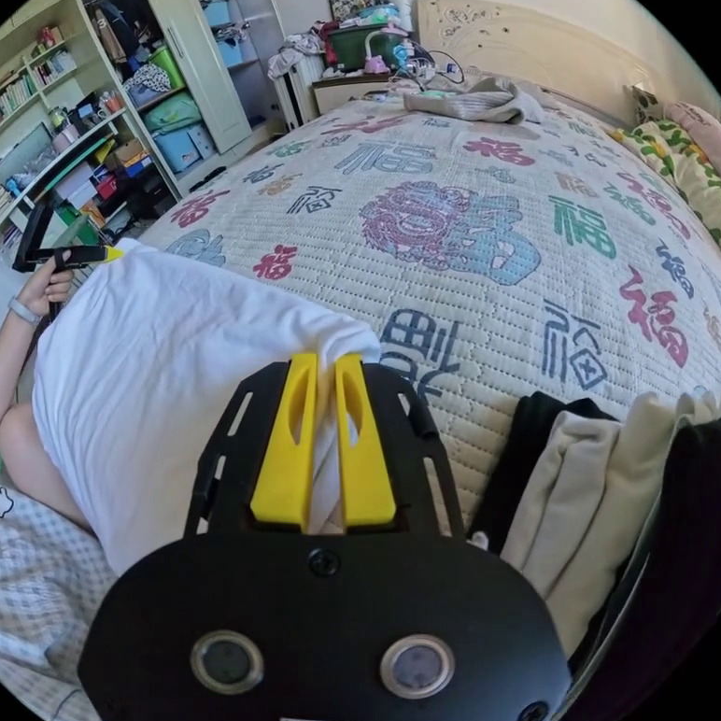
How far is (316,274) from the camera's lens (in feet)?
0.842

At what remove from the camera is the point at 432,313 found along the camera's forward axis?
0.219 metres

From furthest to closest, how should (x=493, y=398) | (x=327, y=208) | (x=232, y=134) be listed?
(x=232, y=134), (x=327, y=208), (x=493, y=398)

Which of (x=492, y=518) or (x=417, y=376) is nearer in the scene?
(x=492, y=518)

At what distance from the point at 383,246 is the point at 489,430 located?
0.657ft

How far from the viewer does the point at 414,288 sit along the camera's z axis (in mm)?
233

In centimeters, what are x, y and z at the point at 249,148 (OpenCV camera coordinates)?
(-96.2, -197.2, 181.1)

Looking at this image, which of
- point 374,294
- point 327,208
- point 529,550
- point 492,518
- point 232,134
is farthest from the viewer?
point 232,134

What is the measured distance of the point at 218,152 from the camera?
1.631 meters

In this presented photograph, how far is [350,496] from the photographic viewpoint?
2.46 inches

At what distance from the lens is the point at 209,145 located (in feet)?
5.129

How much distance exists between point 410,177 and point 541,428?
36.2 centimetres

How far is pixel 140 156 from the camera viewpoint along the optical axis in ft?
3.522

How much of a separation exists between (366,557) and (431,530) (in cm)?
1.9

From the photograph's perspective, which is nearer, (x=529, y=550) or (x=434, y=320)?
(x=529, y=550)

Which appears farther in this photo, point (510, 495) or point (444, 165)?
point (444, 165)

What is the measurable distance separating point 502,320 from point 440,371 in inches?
2.85

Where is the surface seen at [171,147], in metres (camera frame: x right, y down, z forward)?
(-1.456, -1.740, 1.313)

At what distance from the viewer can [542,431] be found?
0.143 metres

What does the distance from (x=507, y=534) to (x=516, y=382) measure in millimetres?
106

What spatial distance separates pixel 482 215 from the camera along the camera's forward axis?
0.272m

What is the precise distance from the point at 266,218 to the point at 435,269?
0.812ft

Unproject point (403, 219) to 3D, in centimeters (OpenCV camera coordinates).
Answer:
(5.3, -16.0, 27.6)
